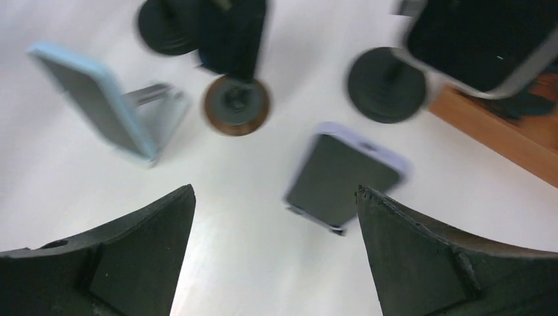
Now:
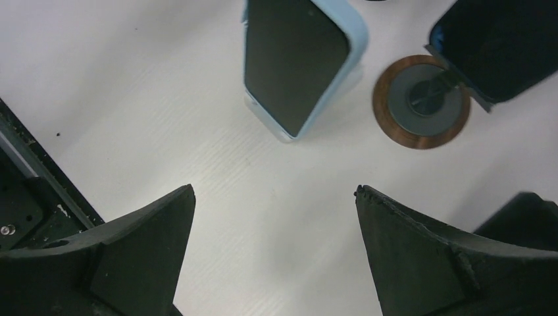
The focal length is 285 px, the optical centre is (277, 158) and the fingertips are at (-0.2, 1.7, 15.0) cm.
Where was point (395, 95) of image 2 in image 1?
[215, 105]
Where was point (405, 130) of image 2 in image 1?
[230, 125]
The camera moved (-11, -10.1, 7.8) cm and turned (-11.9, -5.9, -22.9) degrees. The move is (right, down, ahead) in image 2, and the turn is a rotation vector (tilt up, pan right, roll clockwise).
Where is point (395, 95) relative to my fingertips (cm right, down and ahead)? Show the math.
Match in image 1: (215, 105)
Lens distortion: small
With the camera's turn undone = (215, 105) rotated by (11.9, 5.9, 22.9) degrees = (280, 27)
Shift in x = 280 − 395 = -115 px
Pixels from centre = 280 − 277 = 3 px
Depth = (focal length × move right − pixels from centre × move ahead) / shift = (285 × (-11) − 3 × 7.8) / (-115) = (-3135 − 23.4) / (-115) = -3158.4 / (-115) = 27.5 cm
Right of the camera = (x − centre x) × depth / focal length = (395 − 277) × 27.5 / 285 = 11.4 cm
Down from the camera = (y − centre y) × depth / focal length = (95 − 158) × 27.5 / 285 = -6.1 cm
Offset = (right, down, depth) − fingertips = (11.4, -6.1, 27.5) − (-0.2, 1.7, 15.0) = (11.6, -7.8, 12.5) cm
Between the fingers? no
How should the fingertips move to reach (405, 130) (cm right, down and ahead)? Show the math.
Match in image 1: (230, 125)
Lens distortion: small
With the camera's turn undone = (230, 125) rotated by (11.9, 5.9, 22.9) degrees = (287, 54)
Shift in x = 287 − 405 = -118 px
Pixels from centre = 287 − 277 = 10 px
Depth = (focal length × move right − pixels from centre × move ahead) / shift = (285 × (-11) − 10 × 7.8) / (-118) = (-3135 − 78) / (-118) = -3213 / (-118) = 27.2 cm
Right of the camera = (x − centre x) × depth / focal length = (405 − 277) × 27.2 / 285 = 12.2 cm
Down from the camera = (y − centre y) × depth / focal length = (130 − 158) × 27.2 / 285 = -2.7 cm
Offset = (right, down, depth) − fingertips = (12.2, -2.7, 27.2) − (-0.2, 1.7, 15.0) = (12.4, -4.4, 12.2) cm
Between the fingers? no
